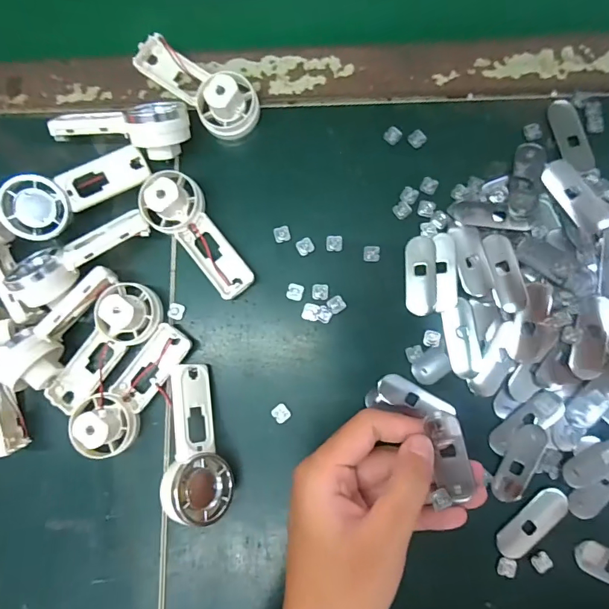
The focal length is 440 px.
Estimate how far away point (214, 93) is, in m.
0.275
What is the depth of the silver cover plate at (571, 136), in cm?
28.2
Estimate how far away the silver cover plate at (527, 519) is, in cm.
26.6
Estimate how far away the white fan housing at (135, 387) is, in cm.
28.1
